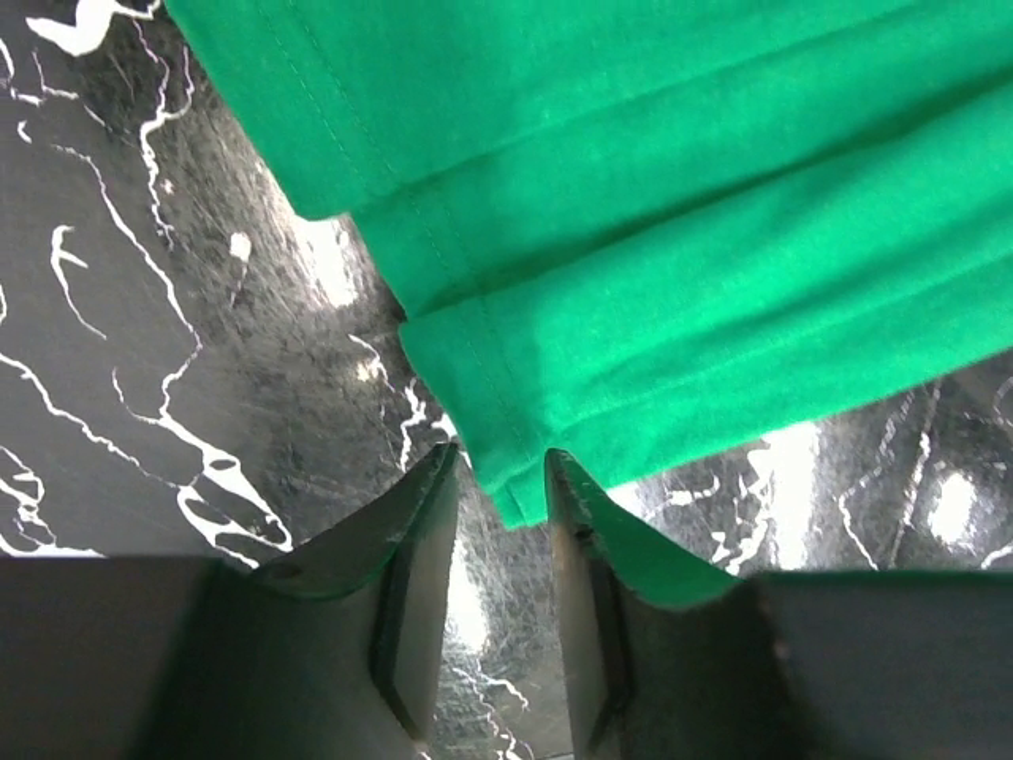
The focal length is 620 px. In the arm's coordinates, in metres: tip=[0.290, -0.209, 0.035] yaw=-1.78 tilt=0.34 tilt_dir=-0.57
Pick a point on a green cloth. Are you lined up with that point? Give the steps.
Green cloth: pixel (673, 230)
Spot straight below the gripper: (494, 429)
Offset right in the picture: about 0.041 m
Offset up in the picture: about 0.051 m
Picture right, in the arm's axes = (cos(yaw), sin(yaw)) = (cos(-1.78), sin(-1.78)) = (-0.208, -0.978)
Picture up, in the arm's axes = (-sin(yaw), cos(yaw)) = (0.978, -0.208)
Move = offset right * picture right + offset up * picture up = 0.041 * (-0.208, -0.978) + 0.051 * (0.978, -0.208) = (0.041, -0.051) m
Target = tip + move = (0.290, -0.209) + (0.041, -0.051) = (0.331, -0.260) m
Length of the move = sqrt(0.041^2 + (-0.051)^2) = 0.065 m
Lined up (within 0.02 m)? 0.065 >= 0.02, so no
